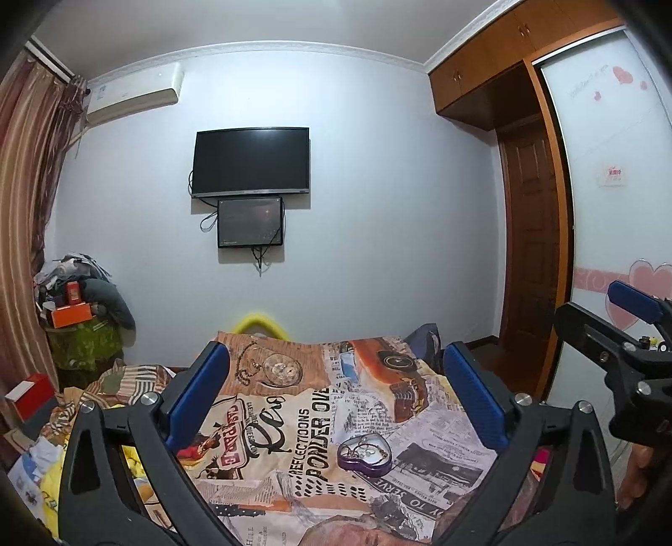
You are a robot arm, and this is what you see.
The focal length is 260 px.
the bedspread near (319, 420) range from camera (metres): 0.50
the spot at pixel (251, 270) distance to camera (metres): 1.54
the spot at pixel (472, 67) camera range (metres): 1.20
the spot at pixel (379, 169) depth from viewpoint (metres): 1.68
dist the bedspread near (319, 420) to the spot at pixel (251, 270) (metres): 1.19
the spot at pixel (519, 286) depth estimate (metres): 1.82
